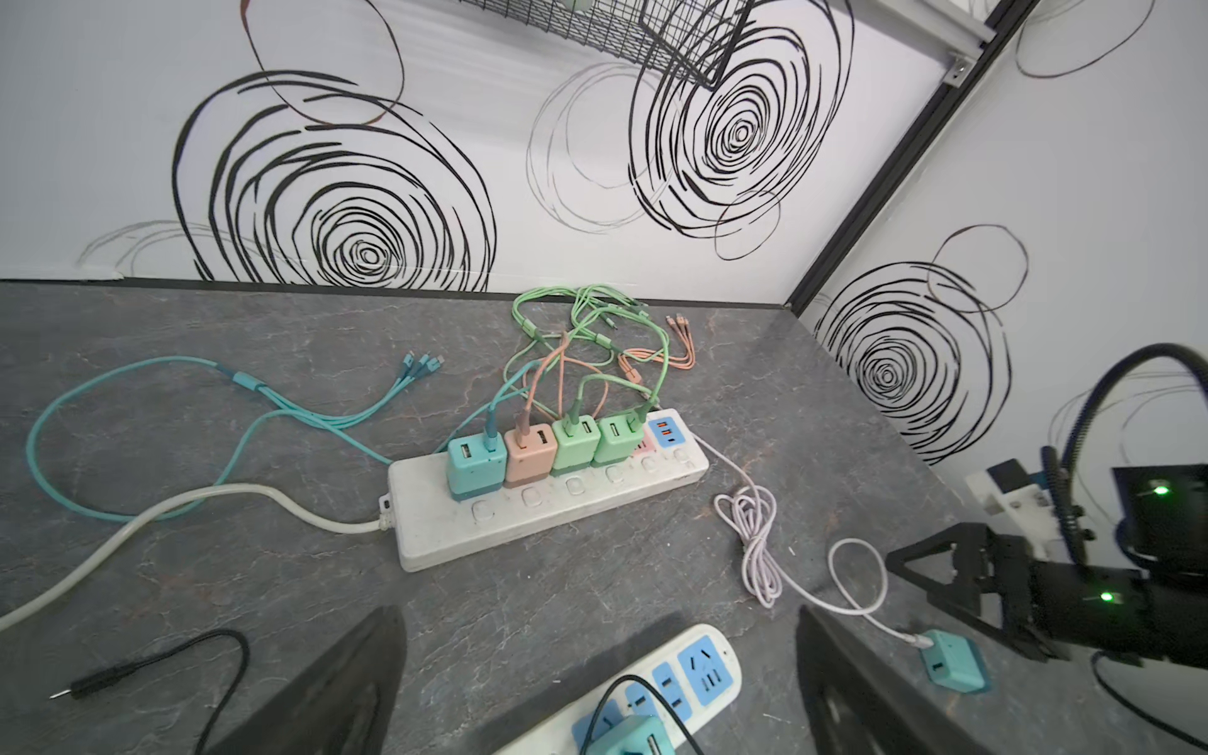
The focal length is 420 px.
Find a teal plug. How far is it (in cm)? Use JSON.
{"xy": [950, 659], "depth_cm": 39.2}
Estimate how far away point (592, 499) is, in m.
0.377
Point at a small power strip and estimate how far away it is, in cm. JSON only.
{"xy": [694, 672], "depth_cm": 31.0}
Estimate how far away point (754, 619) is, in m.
0.383
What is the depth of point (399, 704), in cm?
26.9
